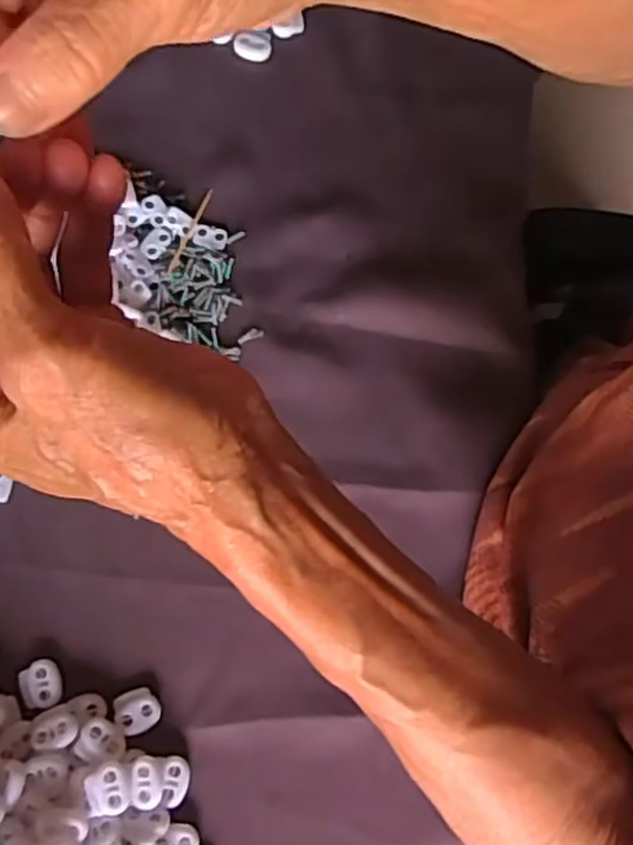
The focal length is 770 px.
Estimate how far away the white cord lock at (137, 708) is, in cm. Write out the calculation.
Edge pixels: (115, 722), (156, 697)
True span: about 2.3 cm
Span in pixels = sqrt((156 - 115)^2 + (722 - 697)^2) = 48 px
Distance from the camera = focal length * true span / span in pixels = 770 * 2.3 / 48 = 36.9 cm
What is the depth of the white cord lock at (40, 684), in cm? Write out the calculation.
Edge pixels: (42, 658), (42, 710)
True span: about 2.5 cm
Span in pixels = 710 - 658 = 52 px
Distance from the camera = focal length * true span / span in pixels = 770 * 2.5 / 52 = 37.0 cm
